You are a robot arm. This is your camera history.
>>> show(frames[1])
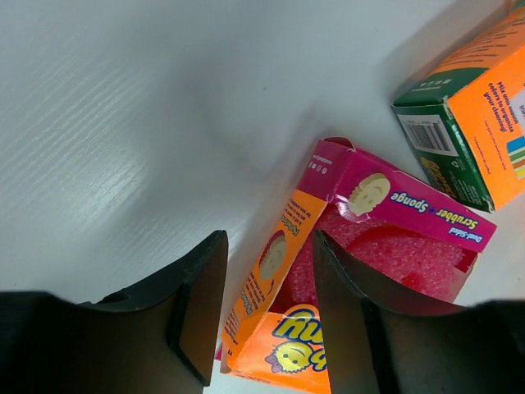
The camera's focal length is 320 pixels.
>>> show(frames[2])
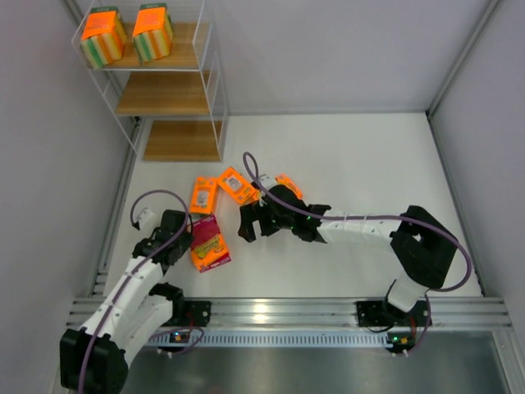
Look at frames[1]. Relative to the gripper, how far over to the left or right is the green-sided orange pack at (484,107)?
10.1 cm right

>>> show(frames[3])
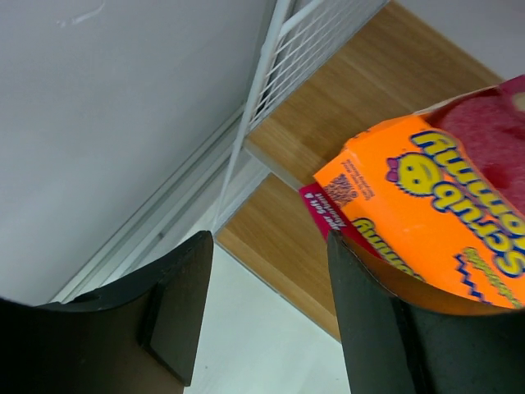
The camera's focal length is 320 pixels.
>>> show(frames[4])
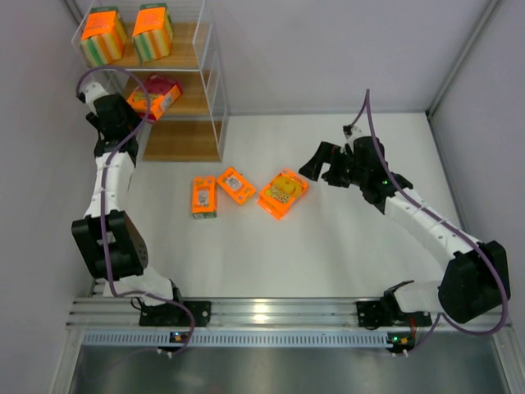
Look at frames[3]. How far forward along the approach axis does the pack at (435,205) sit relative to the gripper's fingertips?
0.6 cm

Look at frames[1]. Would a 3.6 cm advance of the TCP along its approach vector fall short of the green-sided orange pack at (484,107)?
yes

